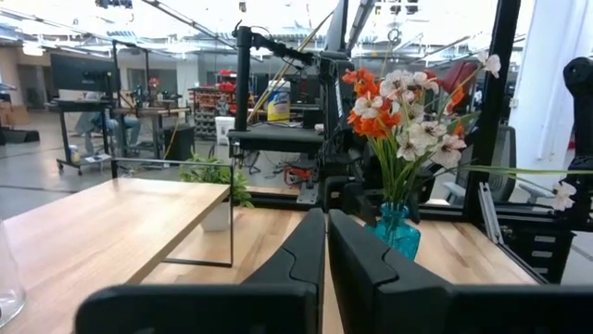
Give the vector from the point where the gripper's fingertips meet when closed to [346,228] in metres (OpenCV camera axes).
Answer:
(0.004, -0.002, -0.022)

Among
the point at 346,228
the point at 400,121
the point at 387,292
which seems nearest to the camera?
the point at 387,292

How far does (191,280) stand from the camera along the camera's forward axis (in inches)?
19.02

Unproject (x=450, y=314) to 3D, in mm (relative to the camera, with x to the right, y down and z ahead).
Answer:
(18, 17, 36)

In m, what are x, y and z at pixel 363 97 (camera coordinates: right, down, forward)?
(0.091, -0.102, 0.422)

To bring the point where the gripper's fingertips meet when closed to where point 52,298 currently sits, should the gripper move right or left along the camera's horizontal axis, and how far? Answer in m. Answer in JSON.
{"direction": "left", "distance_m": 0.181}

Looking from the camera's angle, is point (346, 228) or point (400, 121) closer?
point (346, 228)

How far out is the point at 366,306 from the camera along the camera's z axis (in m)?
0.065

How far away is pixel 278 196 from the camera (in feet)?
2.761

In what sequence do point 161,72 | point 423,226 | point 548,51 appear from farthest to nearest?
point 161,72
point 548,51
point 423,226

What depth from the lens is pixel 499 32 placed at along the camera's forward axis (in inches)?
24.59

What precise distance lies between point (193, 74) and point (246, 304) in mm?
4749

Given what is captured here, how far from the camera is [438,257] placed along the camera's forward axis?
0.586 m

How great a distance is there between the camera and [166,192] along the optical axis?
1.432 feet

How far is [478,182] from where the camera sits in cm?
74.0

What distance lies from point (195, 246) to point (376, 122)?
16.42 inches

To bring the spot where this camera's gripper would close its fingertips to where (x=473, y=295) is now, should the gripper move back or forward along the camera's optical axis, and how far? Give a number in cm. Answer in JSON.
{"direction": "back", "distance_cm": 7.5}

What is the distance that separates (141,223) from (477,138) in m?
0.722

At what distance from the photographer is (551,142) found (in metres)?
3.106

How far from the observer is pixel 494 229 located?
0.679m

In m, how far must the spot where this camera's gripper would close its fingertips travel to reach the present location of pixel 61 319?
0.191

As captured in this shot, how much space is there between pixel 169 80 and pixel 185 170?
421.9cm

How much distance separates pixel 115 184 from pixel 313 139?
0.746 metres

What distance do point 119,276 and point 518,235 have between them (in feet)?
2.925

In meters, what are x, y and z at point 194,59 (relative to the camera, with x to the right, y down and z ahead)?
(-1.502, -1.577, 4.270)

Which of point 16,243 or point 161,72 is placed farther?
point 161,72

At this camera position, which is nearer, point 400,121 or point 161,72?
point 400,121
